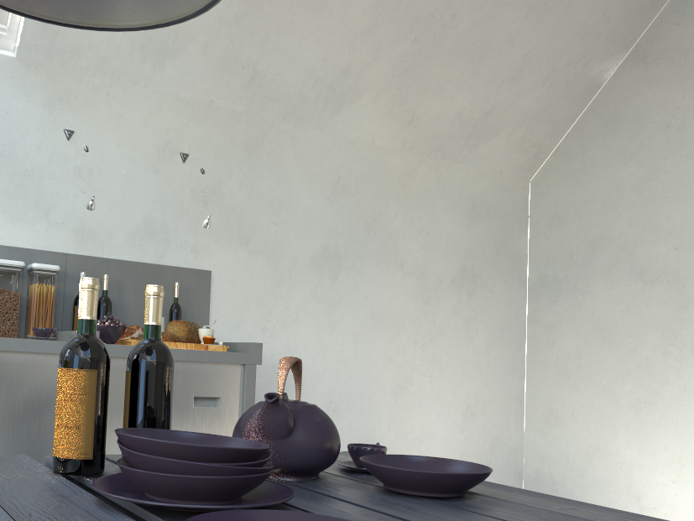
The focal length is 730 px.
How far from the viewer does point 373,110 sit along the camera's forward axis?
4.38 metres

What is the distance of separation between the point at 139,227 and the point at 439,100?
1980mm

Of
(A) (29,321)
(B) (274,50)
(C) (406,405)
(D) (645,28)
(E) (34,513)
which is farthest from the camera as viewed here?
(D) (645,28)

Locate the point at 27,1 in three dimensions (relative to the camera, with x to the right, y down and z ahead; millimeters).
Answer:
(-486, -401, 1106)

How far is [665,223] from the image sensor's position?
4542 mm

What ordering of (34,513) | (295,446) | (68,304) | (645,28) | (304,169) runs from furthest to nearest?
(645,28) > (304,169) > (68,304) > (295,446) > (34,513)

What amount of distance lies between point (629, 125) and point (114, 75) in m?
3.08

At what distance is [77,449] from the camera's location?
1.17 m

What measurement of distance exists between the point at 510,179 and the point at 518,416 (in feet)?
5.24

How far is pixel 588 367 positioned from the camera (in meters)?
4.79

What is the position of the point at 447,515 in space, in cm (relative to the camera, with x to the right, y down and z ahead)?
(15, 38, 110)

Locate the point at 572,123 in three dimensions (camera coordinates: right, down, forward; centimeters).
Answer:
(145, -87, 512)

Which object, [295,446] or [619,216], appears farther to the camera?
[619,216]

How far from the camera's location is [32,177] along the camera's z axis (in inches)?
129

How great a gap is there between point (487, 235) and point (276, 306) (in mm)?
1710

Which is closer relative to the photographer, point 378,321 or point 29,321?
point 29,321

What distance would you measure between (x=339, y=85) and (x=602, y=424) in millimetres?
2554

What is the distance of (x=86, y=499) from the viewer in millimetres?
992

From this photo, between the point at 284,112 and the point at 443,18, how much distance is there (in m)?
0.98

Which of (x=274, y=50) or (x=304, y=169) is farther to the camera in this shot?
(x=304, y=169)

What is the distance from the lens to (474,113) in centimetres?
471

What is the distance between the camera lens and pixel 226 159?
392cm

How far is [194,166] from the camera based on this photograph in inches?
150
